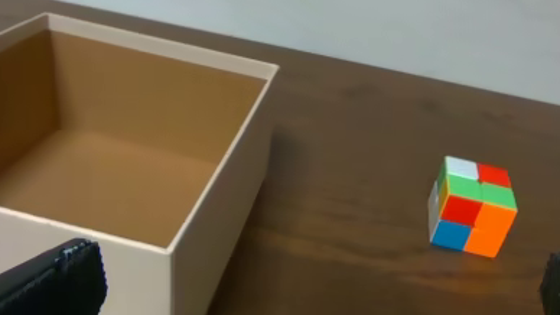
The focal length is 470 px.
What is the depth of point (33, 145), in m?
0.36
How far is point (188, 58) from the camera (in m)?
0.34
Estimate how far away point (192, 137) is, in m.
0.38
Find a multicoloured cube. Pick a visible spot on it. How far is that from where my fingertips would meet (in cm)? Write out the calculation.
Where the fingertips would meet: at (318, 282), depth ~ 9.5 cm
Multicoloured cube: at (472, 200), depth ~ 32.8 cm
Forward = object depth - fingertip depth = 32.8 - 9.5 = 23.3 cm
Right of the fingertips ~ 10.8 cm
Down from the fingertips ~ 2.8 cm
Distance = sqrt(forward**2 + right**2 + down**2) = sqrt(23.3**2 + 10.8**2 + 2.8**2) = 25.8 cm
